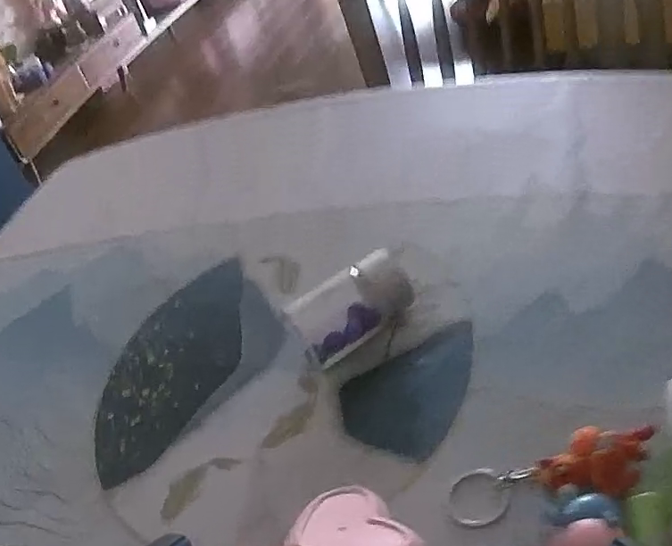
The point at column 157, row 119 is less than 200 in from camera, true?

yes

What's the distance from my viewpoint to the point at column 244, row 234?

18.8 in

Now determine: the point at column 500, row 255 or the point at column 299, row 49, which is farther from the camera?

the point at column 299, row 49

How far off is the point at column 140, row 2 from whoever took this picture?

112.0 in

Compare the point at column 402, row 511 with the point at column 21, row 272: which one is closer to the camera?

the point at column 402, row 511

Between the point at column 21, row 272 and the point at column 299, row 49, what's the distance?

92.0 in

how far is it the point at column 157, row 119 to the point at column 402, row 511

98.7 in

